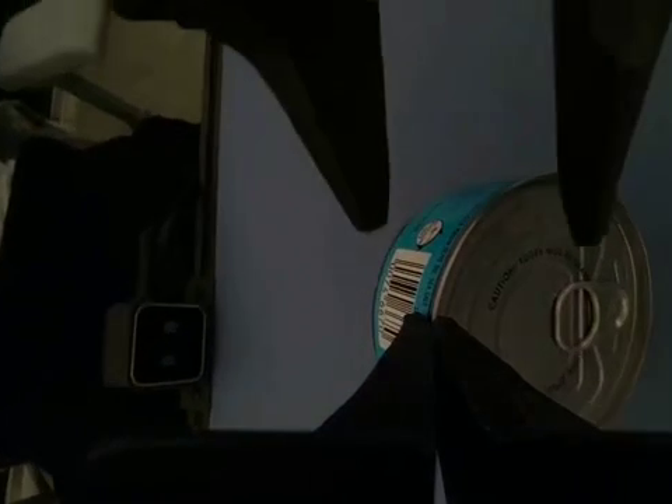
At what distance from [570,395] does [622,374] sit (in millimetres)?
23

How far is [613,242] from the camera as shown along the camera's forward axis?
127 millimetres

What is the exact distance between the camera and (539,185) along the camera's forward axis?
115mm

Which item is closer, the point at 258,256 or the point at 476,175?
the point at 476,175

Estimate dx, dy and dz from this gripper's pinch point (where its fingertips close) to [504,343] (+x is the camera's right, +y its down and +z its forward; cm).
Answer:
(2.2, 0.5, 0.7)

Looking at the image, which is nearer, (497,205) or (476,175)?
(497,205)

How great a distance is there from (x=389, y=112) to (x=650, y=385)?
0.172 metres

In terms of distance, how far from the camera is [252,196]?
0.921 ft

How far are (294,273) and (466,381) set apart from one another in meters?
0.191

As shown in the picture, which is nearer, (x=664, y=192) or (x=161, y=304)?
(x=664, y=192)

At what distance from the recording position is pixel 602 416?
0.132 meters

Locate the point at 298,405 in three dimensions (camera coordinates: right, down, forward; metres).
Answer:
(-0.019, 0.081, 0.244)

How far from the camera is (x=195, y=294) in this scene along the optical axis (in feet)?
0.903

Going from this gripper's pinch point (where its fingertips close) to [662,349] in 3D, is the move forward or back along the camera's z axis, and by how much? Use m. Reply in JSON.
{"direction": "forward", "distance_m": 0.053}

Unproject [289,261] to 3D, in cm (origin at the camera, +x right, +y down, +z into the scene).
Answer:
(-2.6, 0.5, 26.0)

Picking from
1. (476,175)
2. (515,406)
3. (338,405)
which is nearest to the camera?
(515,406)

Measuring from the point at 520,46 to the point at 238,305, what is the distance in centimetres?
20.4

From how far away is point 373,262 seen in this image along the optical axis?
23.1cm

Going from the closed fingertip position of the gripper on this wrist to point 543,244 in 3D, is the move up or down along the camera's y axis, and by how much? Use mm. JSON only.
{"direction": "up", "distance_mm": 21}

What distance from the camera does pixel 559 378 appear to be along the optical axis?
123mm

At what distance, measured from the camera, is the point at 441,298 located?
0.346ft

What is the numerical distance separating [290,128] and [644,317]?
208 millimetres

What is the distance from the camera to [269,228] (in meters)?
0.271

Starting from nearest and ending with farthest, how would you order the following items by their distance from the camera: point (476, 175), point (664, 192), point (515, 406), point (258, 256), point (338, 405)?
point (515, 406) → point (664, 192) → point (476, 175) → point (338, 405) → point (258, 256)

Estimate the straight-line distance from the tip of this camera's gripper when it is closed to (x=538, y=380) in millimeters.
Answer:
40

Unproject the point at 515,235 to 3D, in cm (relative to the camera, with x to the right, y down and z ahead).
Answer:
(4.6, -0.4, 11.3)

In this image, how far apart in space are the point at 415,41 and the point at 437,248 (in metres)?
0.165
